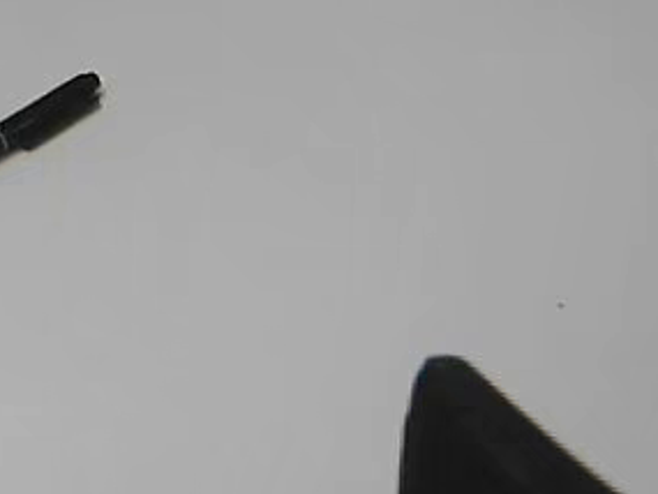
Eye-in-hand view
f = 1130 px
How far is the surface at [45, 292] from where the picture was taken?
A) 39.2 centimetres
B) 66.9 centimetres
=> A
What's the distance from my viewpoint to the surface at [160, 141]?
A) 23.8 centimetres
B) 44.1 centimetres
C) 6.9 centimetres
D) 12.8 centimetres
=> B
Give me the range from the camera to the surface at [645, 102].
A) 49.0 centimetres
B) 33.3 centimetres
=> A
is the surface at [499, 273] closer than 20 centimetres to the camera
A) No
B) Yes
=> A
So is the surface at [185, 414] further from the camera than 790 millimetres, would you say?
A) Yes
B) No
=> B
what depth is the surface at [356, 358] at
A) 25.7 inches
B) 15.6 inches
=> B
